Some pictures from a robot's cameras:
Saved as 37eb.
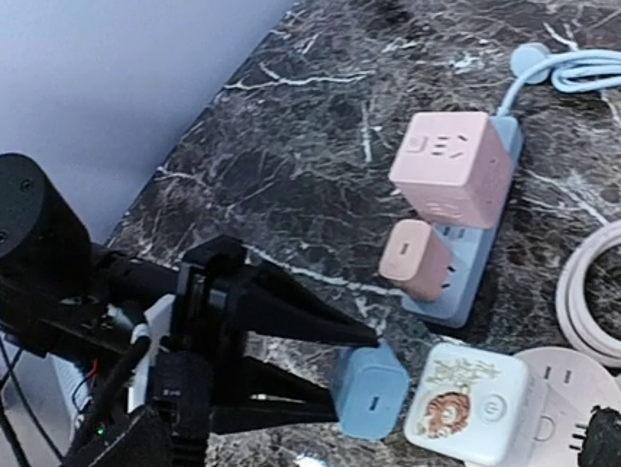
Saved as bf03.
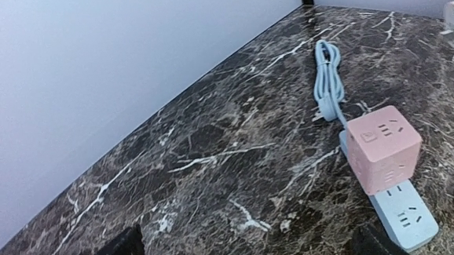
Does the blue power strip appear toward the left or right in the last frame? right
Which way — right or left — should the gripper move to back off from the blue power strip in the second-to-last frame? left
